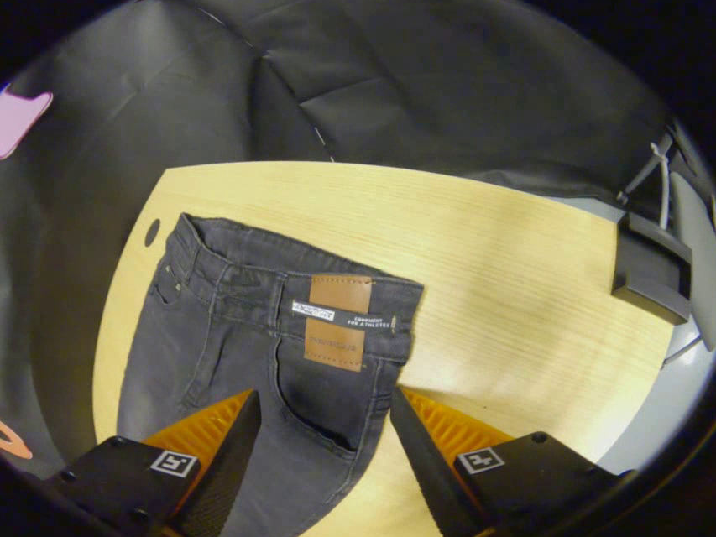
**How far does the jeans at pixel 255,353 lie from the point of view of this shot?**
Depth: 16.9cm.

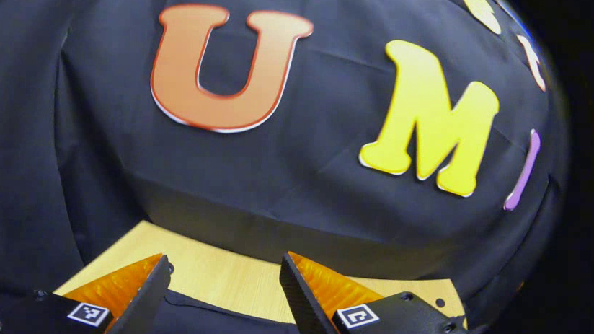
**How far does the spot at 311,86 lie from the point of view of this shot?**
Depth: 32.6cm.

